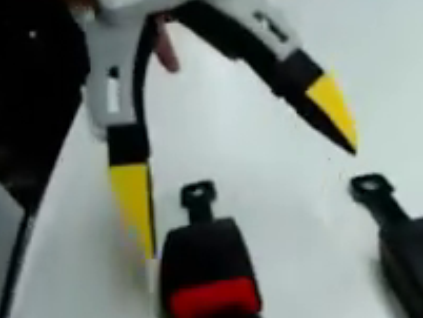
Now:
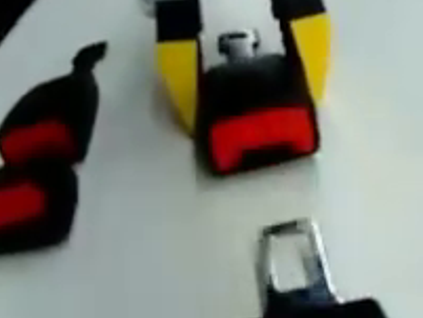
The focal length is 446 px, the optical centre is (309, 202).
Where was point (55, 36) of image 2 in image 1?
hidden
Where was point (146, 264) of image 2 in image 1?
out of view
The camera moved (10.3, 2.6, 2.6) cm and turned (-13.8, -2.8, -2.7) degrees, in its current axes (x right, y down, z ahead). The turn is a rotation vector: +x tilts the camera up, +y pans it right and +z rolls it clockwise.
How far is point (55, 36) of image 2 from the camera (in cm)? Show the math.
In image 1: hidden, so can't triangulate
Depth by eye ≈ 34.6 cm
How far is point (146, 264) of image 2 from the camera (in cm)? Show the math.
In image 1: out of view, so can't triangulate
Depth by eye ≈ 16.4 cm
